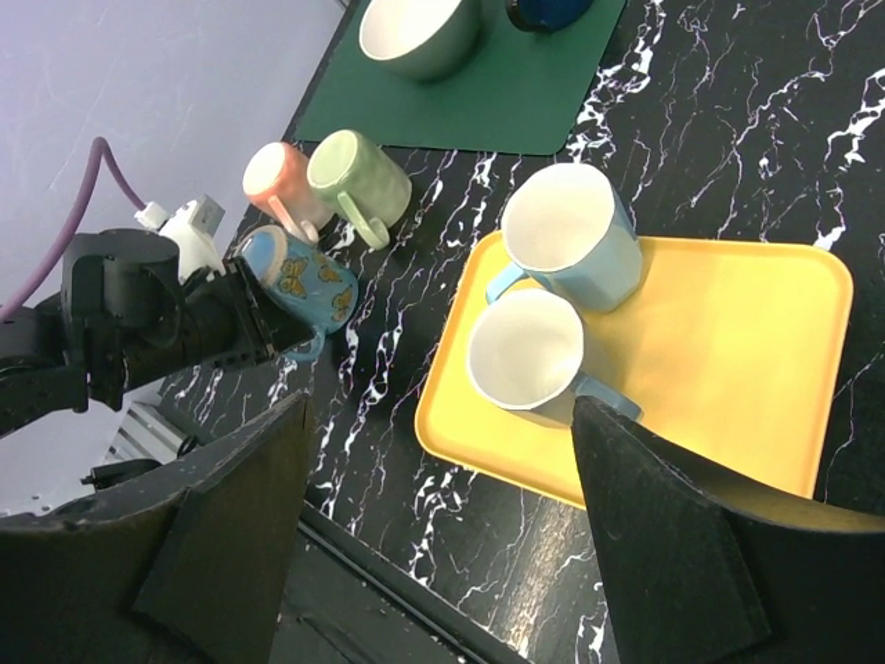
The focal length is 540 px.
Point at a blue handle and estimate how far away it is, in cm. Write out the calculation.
Position in the image: (512, 273)
Edge pixels: (485, 295), (521, 268)
Apparent size = √((521 - 485)² + (295 - 268)²) = 45 px
Physical size ≈ 3.2 cm
Distance from the camera = focal length · physical size / apparent size = 540 · 3.2 / 45 = 38.4 cm
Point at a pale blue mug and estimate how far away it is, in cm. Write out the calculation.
Position in the image: (570, 238)
Edge pixels: (502, 230), (638, 241)
Apparent size = √((638 - 502)² + (241 - 230)²) = 136 px
Physical size ≈ 9.8 cm
Distance from the camera = focal length · physical size / apparent size = 540 · 9.8 / 136 = 38.9 cm
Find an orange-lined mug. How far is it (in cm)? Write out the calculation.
Position in the image: (274, 179)
Edge pixels: (252, 158), (328, 219)
Apparent size = √((328 - 252)² + (219 - 158)²) = 97 px
Physical size ≈ 11.5 cm
Distance from the camera = focal length · physical size / apparent size = 540 · 11.5 / 97 = 64.0 cm
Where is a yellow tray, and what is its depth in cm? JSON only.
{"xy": [726, 342], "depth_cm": 38.8}
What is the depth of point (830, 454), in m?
0.337
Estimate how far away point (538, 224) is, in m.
0.375
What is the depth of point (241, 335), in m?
0.471
